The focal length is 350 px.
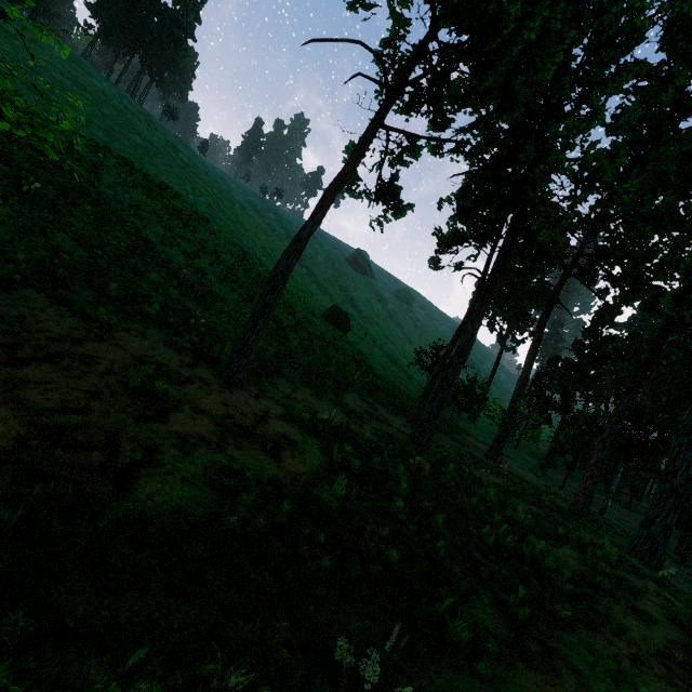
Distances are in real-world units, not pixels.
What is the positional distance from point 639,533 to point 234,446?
1793 centimetres

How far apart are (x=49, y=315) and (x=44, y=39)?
5.33m

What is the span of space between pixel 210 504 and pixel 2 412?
101 inches

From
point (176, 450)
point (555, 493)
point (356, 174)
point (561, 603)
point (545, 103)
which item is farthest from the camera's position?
point (555, 493)

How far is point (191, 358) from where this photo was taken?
10.9m

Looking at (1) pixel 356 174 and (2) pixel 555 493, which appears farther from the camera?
(2) pixel 555 493

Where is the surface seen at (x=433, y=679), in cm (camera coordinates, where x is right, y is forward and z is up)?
(84, 334, -322)

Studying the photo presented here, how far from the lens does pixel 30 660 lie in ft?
6.48

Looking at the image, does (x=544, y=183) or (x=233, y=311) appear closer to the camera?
(x=544, y=183)

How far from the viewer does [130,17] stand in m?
69.9

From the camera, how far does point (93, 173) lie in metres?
22.8

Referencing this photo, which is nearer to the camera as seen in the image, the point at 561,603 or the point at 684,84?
the point at 561,603

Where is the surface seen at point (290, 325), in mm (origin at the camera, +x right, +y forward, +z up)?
(-4240, 26344, 1523)

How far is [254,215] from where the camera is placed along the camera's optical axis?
7631 centimetres

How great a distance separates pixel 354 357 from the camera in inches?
1368

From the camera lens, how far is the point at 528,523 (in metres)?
10.3

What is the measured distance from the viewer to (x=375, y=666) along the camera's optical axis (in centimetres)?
240

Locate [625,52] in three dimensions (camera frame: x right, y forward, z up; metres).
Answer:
(11.39, 14.09, 11.96)

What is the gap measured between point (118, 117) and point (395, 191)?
46528 mm

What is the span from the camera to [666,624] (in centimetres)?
721

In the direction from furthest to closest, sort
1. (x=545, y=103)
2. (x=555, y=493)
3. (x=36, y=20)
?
(x=36, y=20), (x=555, y=493), (x=545, y=103)

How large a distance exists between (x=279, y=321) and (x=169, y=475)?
21.4 m

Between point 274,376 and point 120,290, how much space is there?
663cm
